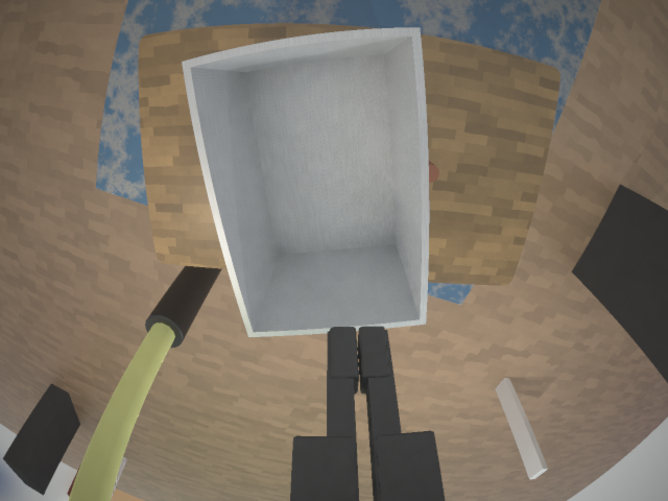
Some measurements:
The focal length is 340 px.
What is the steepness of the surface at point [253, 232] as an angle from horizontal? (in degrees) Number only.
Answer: 90
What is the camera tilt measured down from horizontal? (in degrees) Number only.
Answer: 63
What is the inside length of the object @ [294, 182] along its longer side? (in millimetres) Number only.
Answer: 295
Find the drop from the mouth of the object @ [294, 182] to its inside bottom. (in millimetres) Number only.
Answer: 196
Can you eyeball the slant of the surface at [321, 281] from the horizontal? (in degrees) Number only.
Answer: 90
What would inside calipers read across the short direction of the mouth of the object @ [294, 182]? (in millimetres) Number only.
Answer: 196
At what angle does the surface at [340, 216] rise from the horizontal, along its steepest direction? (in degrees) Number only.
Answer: 0
